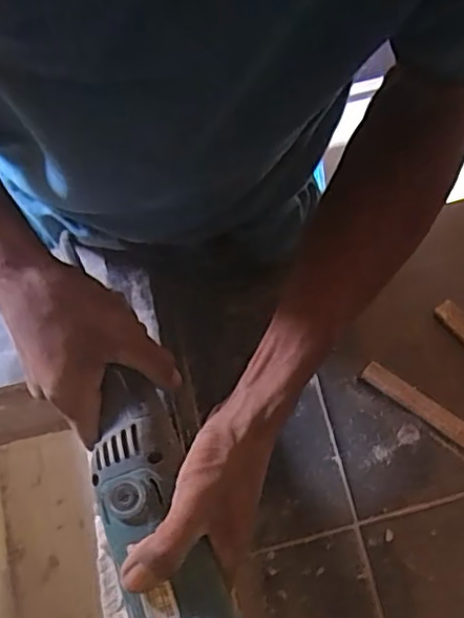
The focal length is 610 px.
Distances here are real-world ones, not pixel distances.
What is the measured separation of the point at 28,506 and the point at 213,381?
3.321 feet

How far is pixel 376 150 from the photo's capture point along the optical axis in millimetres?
410

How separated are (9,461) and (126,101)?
1.338m

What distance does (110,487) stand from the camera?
1.227 ft

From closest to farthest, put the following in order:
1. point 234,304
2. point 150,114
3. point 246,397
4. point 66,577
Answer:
point 150,114
point 246,397
point 234,304
point 66,577

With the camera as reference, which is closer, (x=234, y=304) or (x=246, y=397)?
(x=246, y=397)

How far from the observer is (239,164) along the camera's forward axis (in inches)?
12.95

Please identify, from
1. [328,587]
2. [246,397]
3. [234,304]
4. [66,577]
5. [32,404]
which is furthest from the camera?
[66,577]

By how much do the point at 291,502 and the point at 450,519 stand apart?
13.9cm

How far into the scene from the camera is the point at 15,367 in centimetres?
54.1

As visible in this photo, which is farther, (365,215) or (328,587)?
(328,587)

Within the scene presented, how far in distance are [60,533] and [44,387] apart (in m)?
1.118

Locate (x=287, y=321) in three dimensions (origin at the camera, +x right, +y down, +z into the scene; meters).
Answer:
(0.038, 0.010, 0.406)

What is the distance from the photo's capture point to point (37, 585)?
52.51 inches

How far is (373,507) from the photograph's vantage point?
0.492 meters

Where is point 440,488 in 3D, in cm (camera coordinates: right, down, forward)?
(17.9, 15.5, 48.5)

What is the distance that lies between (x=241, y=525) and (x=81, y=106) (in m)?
0.251

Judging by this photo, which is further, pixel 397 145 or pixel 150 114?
pixel 397 145

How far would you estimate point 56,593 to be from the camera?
1.327m

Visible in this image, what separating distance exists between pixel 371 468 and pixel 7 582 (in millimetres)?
1106

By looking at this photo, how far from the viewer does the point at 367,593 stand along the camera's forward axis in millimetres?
456

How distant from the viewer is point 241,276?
600 mm

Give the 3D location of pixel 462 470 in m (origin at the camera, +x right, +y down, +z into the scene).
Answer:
(0.200, 0.140, 0.488)
